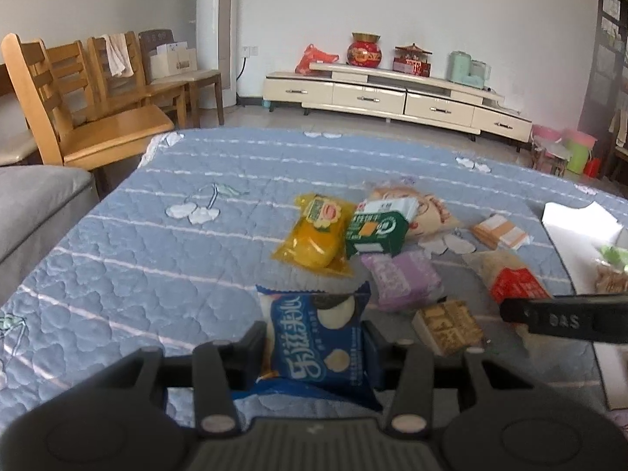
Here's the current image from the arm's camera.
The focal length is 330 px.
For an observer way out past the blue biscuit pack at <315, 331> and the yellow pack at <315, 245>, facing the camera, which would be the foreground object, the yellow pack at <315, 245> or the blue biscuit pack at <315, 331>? the yellow pack
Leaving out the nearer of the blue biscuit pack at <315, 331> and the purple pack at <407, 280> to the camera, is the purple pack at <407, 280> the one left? yes
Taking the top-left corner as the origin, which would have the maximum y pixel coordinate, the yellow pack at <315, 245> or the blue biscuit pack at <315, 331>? the blue biscuit pack
